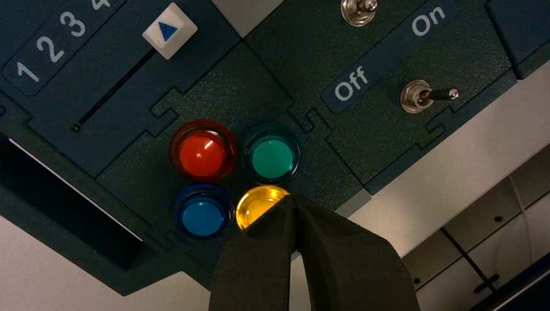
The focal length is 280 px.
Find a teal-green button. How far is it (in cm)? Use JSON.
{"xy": [272, 153], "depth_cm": 13.6}
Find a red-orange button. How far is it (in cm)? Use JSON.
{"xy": [201, 150], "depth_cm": 13.2}
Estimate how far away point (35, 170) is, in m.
0.15
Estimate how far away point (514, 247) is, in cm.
38.1
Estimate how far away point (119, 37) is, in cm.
12.0
